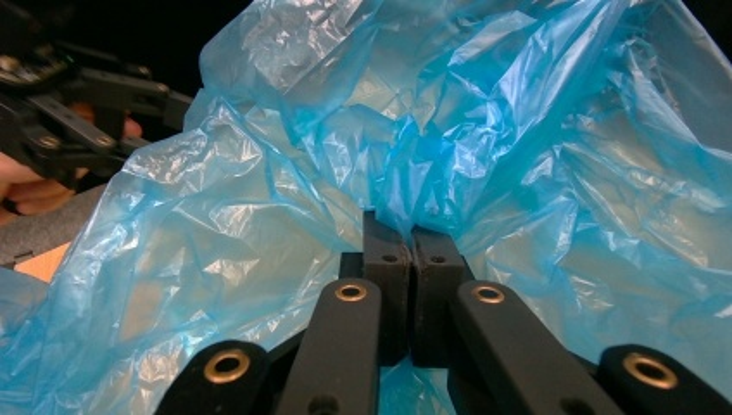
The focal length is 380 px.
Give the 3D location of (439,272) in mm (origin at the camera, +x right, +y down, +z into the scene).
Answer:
(15, 13, 77)

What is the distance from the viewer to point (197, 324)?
0.420 ft

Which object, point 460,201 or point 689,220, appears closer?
point 460,201

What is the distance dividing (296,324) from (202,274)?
0.044 metres

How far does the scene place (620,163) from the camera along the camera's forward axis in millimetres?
158

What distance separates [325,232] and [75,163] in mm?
155

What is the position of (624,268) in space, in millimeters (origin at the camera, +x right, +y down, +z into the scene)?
(93, 22, 134)

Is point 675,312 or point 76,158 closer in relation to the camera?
point 675,312

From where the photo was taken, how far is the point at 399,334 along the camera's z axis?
3.20 inches

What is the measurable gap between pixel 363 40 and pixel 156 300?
12.6cm

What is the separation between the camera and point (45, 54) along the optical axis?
219 millimetres

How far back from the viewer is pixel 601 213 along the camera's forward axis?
0.149 m

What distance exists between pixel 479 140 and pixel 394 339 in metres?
0.057

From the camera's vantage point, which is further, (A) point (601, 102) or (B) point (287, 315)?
(A) point (601, 102)

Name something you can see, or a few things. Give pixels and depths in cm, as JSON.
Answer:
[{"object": "bag", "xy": [406, 165], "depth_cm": 10.0}]

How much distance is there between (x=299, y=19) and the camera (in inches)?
6.40

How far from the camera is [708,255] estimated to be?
0.429ft

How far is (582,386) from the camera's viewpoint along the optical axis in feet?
0.160
